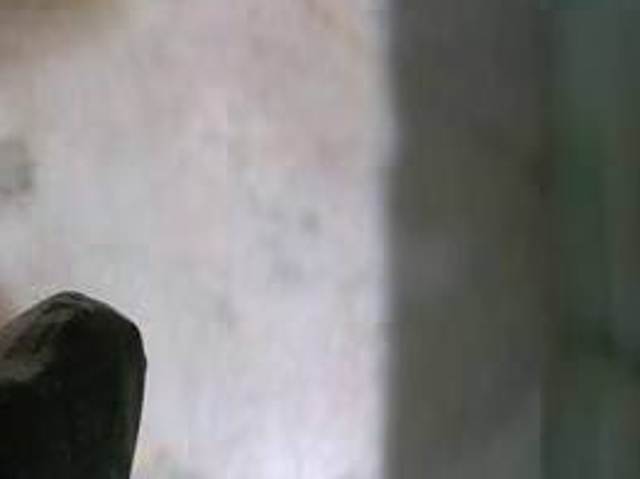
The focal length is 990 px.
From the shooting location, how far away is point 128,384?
0.330ft

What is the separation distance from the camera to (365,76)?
0.69 meters

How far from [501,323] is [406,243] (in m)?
0.09

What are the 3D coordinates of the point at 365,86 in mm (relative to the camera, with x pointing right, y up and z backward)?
(32, 104, -689)

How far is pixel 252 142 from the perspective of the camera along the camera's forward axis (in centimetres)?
67.4

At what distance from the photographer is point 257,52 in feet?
2.22

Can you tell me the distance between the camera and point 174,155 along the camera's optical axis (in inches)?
26.18

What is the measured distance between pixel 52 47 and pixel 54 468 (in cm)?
61.0

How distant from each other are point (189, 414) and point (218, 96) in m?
0.21

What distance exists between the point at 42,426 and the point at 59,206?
592mm

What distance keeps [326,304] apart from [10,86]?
0.25 metres

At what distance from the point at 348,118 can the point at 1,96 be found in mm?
225

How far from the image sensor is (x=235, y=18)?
67.3 centimetres

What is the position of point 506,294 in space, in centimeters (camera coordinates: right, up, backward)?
(13.5, -4.0, -70.7)

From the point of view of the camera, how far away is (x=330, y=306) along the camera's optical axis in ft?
2.24

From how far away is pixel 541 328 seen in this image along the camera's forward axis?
711 millimetres

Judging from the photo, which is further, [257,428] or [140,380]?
[257,428]

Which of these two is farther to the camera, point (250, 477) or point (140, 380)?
point (250, 477)

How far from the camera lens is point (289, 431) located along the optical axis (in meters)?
0.68

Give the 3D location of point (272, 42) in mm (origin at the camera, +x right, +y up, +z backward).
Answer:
(-31, 131, -677)
